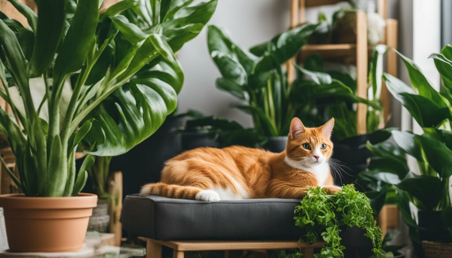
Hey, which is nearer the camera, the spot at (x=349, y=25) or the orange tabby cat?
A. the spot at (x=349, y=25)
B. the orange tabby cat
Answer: B
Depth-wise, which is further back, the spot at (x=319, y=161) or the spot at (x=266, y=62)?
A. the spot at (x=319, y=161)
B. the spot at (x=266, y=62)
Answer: B
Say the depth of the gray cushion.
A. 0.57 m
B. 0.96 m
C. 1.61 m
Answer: C
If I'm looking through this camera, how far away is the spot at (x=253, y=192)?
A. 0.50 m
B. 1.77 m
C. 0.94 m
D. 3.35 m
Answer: B
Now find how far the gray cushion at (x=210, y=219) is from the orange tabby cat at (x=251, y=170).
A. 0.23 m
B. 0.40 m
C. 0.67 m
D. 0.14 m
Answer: A
